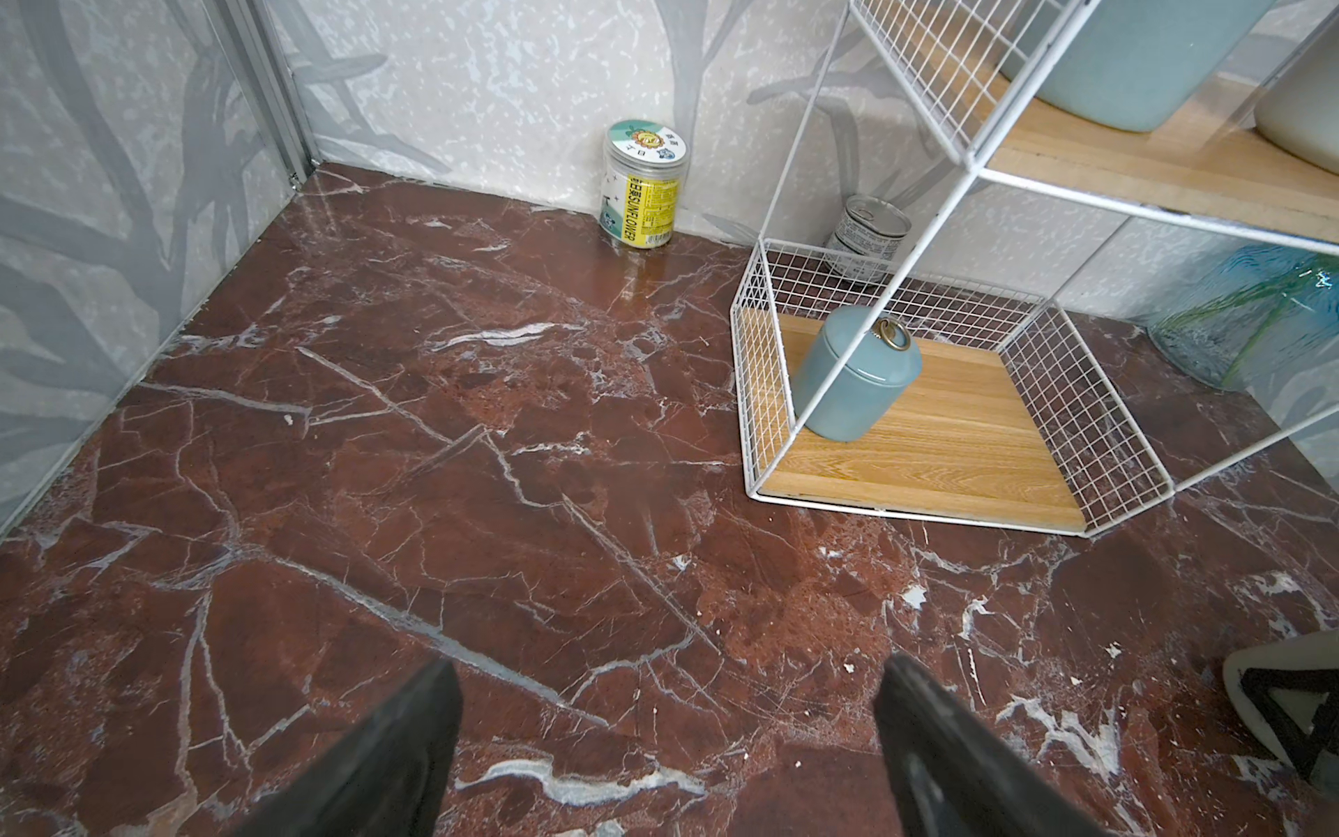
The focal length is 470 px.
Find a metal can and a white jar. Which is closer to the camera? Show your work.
Metal can: pixel (872, 231), depth: about 49.9 cm
White jar: pixel (644, 146), depth: about 44.5 cm
Depths: 44.5 < 49.9
Closer: white jar
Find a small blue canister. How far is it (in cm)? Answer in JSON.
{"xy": [881, 370], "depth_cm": 32.6}
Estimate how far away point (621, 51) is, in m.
0.436
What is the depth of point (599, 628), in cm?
28.5
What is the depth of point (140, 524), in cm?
26.6
